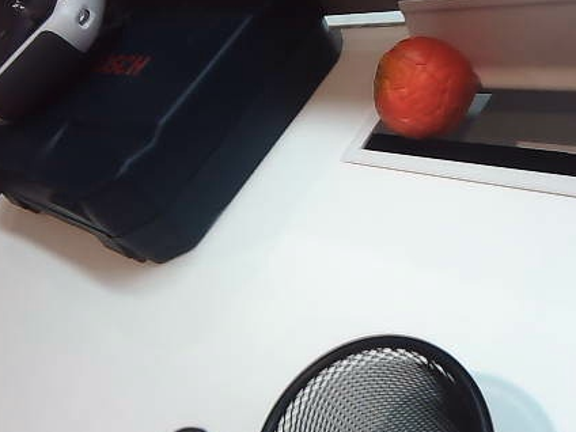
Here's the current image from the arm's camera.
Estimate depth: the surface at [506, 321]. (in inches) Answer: About 12.5 inches
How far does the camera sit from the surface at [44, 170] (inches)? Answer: About 21.3 inches
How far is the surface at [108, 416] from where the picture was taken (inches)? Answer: About 17.4 inches
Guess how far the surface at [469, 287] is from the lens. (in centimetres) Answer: About 34.4 centimetres
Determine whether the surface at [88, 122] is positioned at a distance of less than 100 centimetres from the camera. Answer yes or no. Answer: Yes
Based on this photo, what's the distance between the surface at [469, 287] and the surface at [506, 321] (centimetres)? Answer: About 3.3 centimetres
